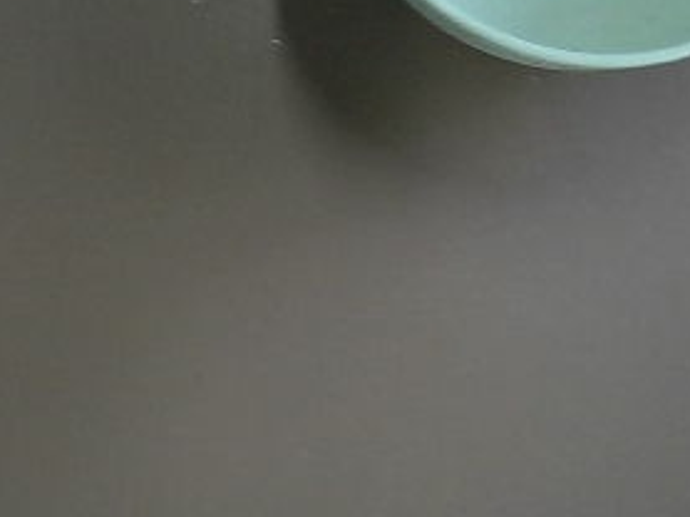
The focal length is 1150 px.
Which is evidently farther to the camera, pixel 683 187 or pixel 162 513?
pixel 683 187

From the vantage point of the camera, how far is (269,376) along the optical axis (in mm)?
315

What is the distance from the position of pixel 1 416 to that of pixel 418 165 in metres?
0.13

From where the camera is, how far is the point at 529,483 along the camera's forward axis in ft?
1.05

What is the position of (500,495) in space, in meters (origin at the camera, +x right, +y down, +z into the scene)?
(0.042, 0.065, 0.318)

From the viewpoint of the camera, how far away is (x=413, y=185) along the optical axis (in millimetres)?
323

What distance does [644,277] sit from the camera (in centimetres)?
32.7

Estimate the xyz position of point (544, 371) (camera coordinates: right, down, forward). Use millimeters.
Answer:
(55, 31, 322)

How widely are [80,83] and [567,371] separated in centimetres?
15.7

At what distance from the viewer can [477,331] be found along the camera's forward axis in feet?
1.05

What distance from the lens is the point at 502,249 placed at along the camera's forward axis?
324 millimetres

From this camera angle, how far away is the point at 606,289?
1.068 ft

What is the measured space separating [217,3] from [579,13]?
9.9 cm

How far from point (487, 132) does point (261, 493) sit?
0.388 ft

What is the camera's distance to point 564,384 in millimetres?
322

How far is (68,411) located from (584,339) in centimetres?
14.4

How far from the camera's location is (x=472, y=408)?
31.9cm

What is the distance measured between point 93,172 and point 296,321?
7.0cm

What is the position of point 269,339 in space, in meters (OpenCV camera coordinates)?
(-0.021, 0.022, 0.316)
